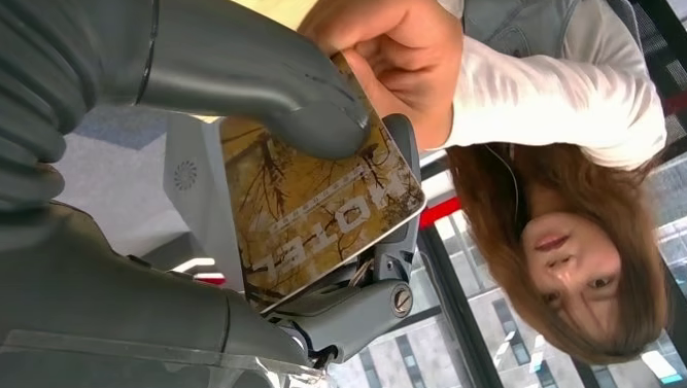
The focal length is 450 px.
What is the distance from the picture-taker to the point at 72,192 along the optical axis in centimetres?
232.2

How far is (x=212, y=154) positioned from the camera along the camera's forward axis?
1398 mm

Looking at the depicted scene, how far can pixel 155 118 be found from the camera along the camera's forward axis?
1.985 metres

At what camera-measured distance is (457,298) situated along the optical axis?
376.3cm

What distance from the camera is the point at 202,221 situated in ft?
4.424

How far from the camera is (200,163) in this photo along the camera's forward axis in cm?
139.3

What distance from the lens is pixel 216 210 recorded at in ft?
4.389

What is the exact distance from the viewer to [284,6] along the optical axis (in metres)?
0.545
